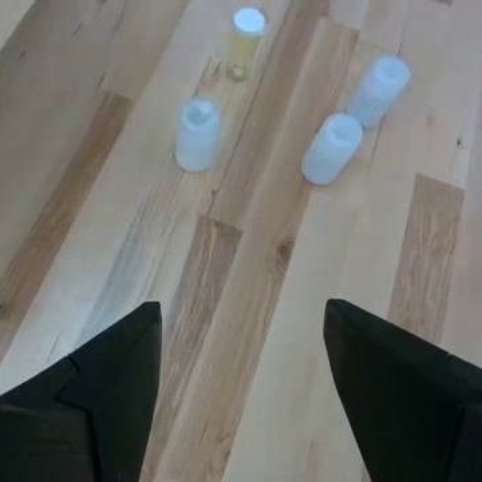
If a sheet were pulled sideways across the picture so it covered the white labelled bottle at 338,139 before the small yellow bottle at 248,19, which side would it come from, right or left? Right.
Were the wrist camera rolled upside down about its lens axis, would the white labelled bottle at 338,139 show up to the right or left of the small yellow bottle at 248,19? Left.
